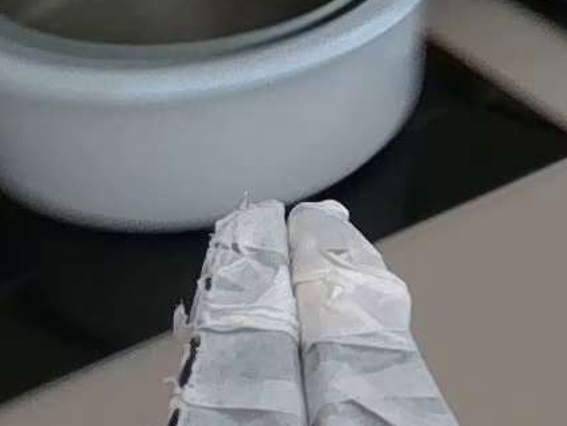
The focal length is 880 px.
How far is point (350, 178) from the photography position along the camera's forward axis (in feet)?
1.904

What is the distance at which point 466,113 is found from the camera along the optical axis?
630 mm

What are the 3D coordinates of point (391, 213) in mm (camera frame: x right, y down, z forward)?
(66, 2, 557)

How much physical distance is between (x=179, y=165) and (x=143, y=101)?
58 mm

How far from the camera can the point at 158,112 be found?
1.560 feet

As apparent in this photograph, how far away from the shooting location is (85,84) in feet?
1.504

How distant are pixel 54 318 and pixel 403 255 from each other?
0.207 meters

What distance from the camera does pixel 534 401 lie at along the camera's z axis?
44.1cm

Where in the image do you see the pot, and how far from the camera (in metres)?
[173,127], 0.483 metres

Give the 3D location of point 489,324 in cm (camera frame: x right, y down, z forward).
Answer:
(11.1, 6.1, 48.1)

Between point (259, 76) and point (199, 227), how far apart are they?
11.8 centimetres

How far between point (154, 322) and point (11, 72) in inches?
6.23

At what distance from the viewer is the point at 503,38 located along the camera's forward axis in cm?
70.6

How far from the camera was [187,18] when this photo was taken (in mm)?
689

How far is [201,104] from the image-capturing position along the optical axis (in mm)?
476
